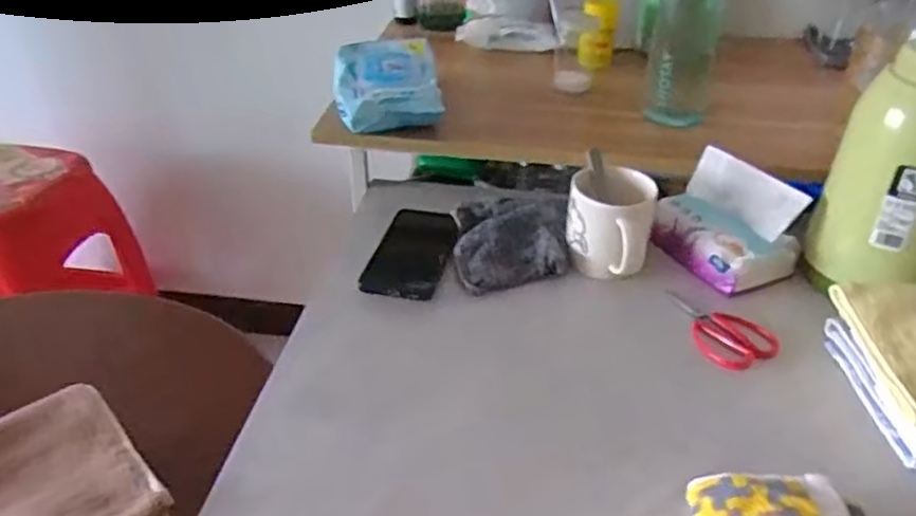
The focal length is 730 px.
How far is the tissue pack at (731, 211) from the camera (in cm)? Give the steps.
Opposite edges: (658, 200), (794, 271)
Physical size ≈ 16.1 cm
Size in pixels = √((794 - 658)² + (271 - 200)²) = 153 px
Depth = focal length × physical size / size in pixels = 730 × 16.1 / 153 = 76.8 cm
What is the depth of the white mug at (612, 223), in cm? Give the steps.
Opposite edges: (612, 165), (612, 278)
Physical size ≈ 11.8 cm
Size in pixels = 278 - 165 = 113 px
Depth = focal length × physical size / size in pixels = 730 × 11.8 / 113 = 76.2 cm
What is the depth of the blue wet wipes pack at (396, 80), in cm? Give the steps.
Opposite edges: (333, 89), (441, 90)
Physical size ≈ 13.3 cm
Size in pixels = √((441 - 333)² + (90 - 89)²) = 108 px
Depth = focal length × physical size / size in pixels = 730 × 13.3 / 108 = 89.9 cm
